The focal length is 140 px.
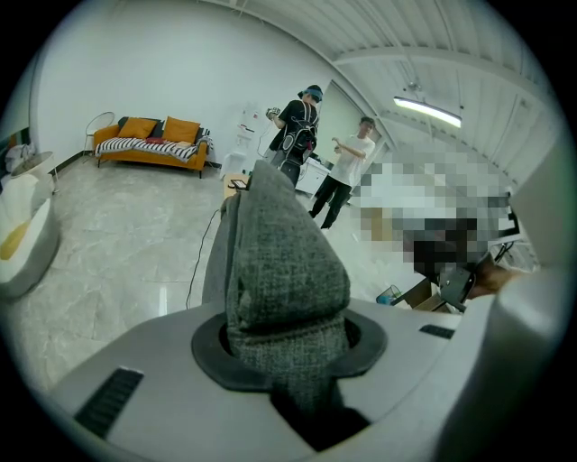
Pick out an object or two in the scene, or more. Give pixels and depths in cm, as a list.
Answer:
- backpack [300,136]: 114.0 cm

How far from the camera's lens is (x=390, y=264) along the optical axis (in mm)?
2271

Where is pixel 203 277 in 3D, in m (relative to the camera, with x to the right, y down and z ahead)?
(-0.548, 0.321, 0.780)

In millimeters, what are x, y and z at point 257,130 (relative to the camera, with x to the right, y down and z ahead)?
(-447, -1500, 1773)

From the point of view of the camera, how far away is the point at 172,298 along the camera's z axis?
58.8cm

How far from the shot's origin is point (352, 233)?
2557 millimetres

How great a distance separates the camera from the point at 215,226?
1.157 meters

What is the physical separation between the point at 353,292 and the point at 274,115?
2.084m

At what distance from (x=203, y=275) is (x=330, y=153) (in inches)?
134.49

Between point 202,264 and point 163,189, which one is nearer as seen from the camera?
point 202,264

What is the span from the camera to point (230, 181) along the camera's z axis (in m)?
1.015

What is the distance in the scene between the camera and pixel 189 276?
0.736 m

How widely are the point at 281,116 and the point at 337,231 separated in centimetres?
189.6

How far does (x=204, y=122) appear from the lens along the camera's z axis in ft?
4.898

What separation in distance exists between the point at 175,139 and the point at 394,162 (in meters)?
5.947

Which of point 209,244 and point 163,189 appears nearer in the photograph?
point 209,244

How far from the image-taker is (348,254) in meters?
1.847

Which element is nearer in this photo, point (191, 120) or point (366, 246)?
point (191, 120)
